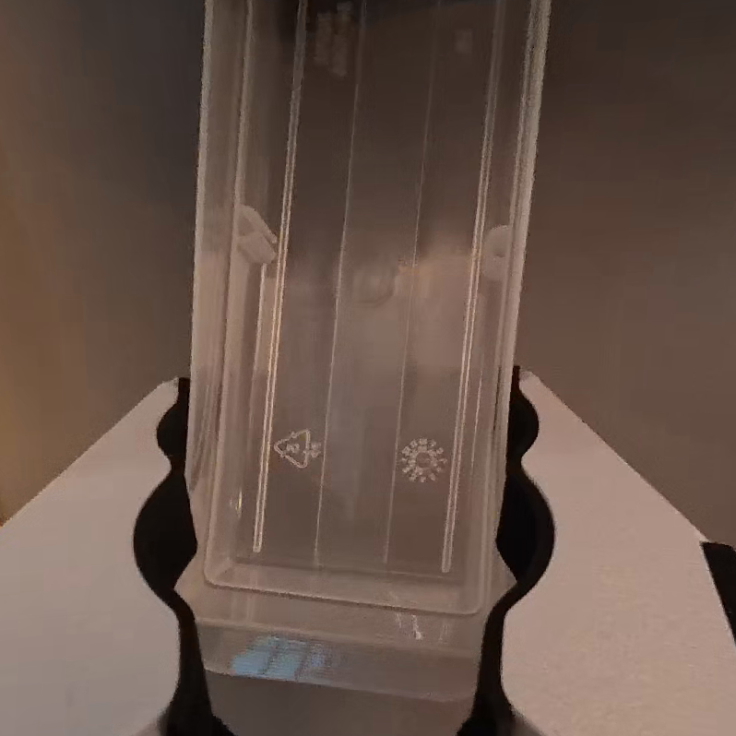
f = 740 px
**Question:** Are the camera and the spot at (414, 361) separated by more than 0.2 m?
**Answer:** no

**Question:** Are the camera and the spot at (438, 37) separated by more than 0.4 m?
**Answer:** no

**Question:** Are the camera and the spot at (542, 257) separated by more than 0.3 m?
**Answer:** no

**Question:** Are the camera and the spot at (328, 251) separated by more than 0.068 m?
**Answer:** yes

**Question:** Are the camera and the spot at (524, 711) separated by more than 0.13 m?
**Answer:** no

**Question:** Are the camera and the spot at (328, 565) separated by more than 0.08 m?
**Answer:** yes

